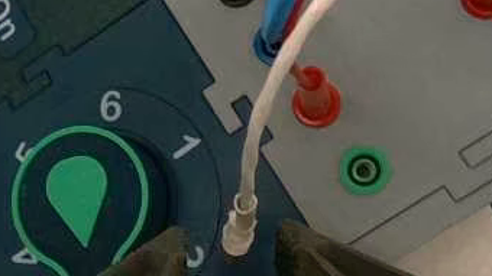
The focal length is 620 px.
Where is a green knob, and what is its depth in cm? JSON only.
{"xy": [80, 200], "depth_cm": 17.1}
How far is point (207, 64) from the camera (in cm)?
19.0
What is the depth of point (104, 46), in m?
0.200
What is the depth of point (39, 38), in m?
0.207
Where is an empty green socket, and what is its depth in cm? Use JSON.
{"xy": [366, 169], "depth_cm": 17.4}
